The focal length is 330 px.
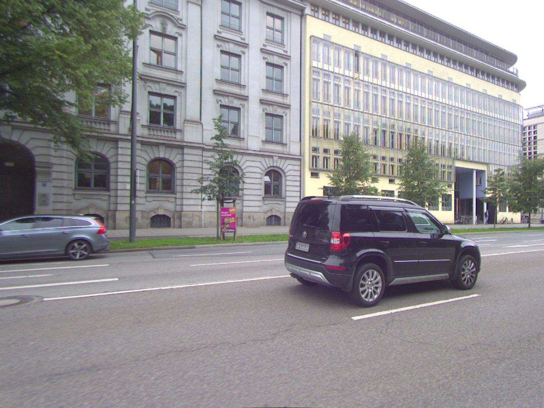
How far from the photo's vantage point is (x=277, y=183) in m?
29.2

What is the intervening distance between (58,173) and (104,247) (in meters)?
12.6

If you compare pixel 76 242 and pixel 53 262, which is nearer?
pixel 53 262

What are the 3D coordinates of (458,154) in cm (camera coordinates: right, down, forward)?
(2307, -593, 4065)

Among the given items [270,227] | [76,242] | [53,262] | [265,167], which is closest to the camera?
[270,227]

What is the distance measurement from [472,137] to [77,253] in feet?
151

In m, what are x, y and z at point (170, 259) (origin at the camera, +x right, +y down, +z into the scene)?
(-2.89, 1.53, 9.62)

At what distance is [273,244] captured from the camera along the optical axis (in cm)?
489

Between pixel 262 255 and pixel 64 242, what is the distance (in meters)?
8.47

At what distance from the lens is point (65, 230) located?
10.7 m

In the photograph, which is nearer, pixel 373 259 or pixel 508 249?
pixel 373 259

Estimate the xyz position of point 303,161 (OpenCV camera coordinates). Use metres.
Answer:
(2.81, -3.65, 29.93)

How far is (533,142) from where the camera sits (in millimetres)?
68284

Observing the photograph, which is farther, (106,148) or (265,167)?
(265,167)

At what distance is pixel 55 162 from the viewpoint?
20789 millimetres

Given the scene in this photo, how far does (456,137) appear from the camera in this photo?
40.8 meters

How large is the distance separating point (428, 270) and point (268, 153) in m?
23.3

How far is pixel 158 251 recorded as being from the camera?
12250 millimetres

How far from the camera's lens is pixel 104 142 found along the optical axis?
73.1 feet

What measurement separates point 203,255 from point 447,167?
3790cm

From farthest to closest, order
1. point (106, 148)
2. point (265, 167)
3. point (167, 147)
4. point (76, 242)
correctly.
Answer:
point (265, 167), point (167, 147), point (106, 148), point (76, 242)

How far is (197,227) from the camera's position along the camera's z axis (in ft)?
72.7

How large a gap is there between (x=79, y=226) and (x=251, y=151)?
17798 millimetres
